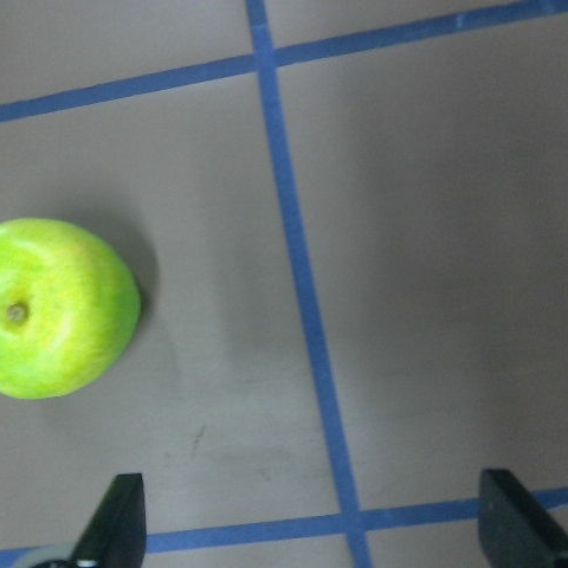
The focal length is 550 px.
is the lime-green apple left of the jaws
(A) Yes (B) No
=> A
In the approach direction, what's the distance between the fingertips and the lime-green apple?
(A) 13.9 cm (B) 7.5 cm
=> B
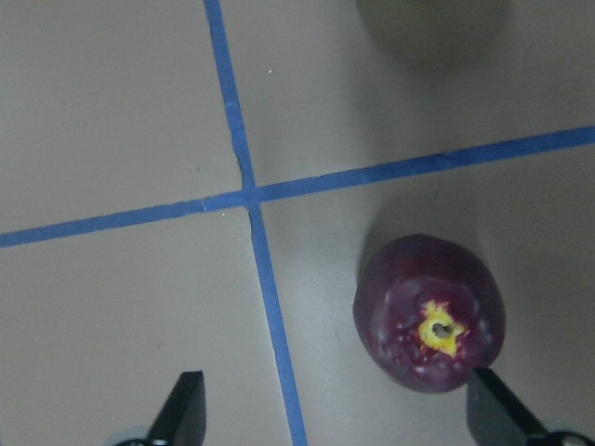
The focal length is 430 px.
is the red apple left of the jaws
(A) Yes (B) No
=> B
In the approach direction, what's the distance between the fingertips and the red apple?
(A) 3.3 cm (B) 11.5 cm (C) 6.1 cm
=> A
